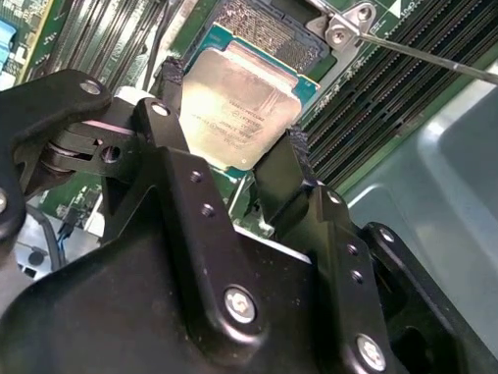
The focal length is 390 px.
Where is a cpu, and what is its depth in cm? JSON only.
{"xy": [249, 95], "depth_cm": 13.7}
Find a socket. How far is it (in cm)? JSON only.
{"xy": [272, 27], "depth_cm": 16.2}
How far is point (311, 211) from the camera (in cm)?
11.6
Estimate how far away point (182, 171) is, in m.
0.085
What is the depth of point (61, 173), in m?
0.101
